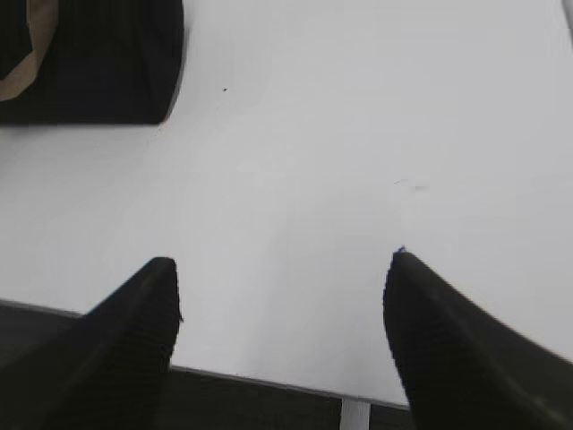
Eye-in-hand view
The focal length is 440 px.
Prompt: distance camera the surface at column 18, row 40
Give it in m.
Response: 0.355 m

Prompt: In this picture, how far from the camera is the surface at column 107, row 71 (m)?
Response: 0.375 m

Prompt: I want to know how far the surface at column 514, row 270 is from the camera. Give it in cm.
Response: 37.0 cm

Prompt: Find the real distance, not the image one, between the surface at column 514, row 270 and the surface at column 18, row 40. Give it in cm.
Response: 44.7 cm

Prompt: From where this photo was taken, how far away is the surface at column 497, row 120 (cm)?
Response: 45.4 cm

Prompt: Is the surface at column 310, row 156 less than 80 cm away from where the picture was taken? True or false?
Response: true

